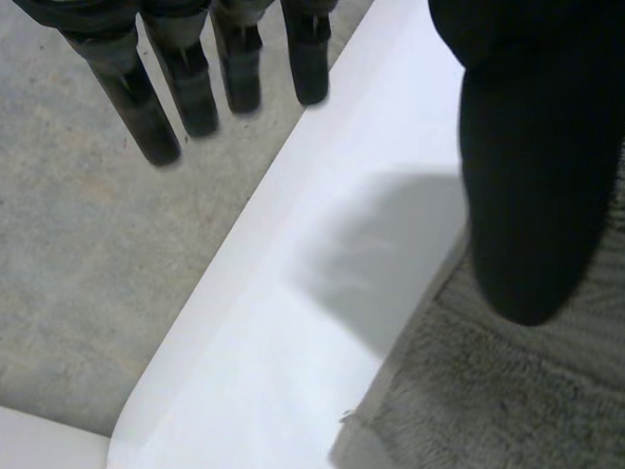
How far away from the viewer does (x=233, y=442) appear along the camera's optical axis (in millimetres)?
239

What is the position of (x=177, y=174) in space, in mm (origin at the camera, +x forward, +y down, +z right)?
(483, -70, -156)

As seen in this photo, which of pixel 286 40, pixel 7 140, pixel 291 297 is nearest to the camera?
pixel 291 297

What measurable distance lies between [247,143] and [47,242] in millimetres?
246

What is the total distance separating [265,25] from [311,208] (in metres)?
0.28

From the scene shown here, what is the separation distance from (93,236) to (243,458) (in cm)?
34.1

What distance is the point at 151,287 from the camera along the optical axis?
19.46 inches

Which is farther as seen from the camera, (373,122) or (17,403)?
(17,403)

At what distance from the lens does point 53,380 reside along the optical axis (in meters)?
0.47

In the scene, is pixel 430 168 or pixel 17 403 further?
pixel 17 403

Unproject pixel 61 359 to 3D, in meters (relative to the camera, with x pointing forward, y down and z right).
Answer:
(0.473, 0.144, -0.288)

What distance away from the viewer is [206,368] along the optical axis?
0.34 meters

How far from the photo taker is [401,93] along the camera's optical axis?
0.31 meters

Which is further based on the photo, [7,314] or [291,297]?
[7,314]

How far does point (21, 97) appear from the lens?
41.8 centimetres

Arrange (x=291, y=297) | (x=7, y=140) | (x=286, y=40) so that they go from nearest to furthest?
1. (x=291, y=297)
2. (x=7, y=140)
3. (x=286, y=40)

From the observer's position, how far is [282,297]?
11.17 inches

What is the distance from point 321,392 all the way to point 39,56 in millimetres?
439

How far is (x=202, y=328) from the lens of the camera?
40.0 cm

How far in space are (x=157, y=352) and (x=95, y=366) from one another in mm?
71

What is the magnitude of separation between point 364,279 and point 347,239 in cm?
4.7

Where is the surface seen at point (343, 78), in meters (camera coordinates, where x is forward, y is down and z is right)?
(0.462, -0.173, 0.034)

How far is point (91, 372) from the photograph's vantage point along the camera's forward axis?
19.14 inches
